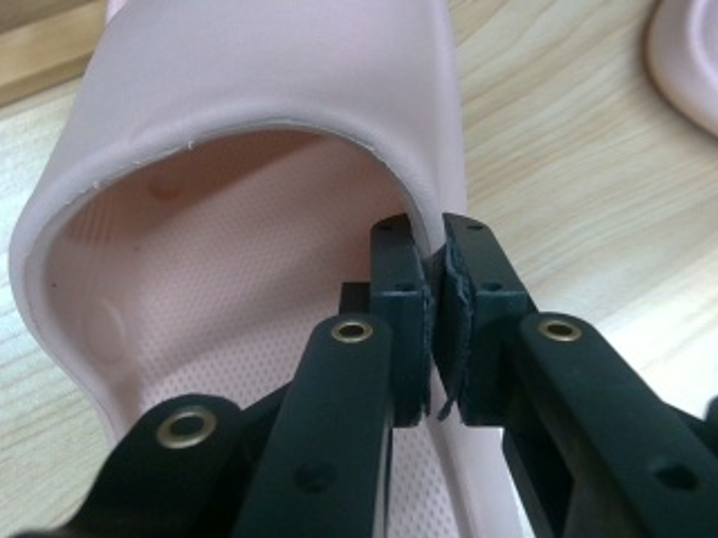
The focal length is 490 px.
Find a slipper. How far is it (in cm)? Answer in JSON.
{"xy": [212, 218], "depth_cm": 17.9}
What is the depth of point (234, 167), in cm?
18.4
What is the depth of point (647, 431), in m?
0.057
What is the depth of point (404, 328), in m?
0.086
